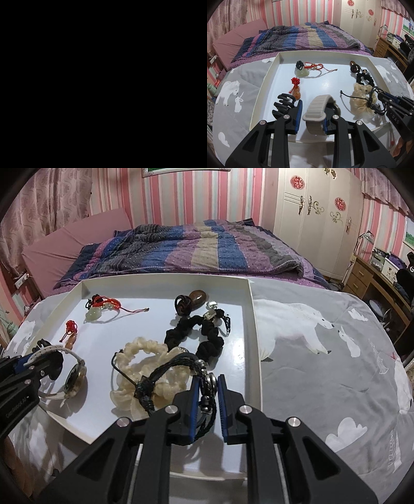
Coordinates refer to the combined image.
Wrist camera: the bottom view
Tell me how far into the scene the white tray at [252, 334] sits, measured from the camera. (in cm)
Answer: 16.5 cm.
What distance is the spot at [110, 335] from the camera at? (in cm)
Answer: 19.0 cm.
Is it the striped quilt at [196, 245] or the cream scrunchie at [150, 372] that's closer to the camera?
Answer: The cream scrunchie.
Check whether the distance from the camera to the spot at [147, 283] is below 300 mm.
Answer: Yes.
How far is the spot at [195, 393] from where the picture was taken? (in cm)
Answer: 9.4 cm.
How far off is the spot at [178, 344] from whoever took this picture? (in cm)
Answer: 18.2 cm.
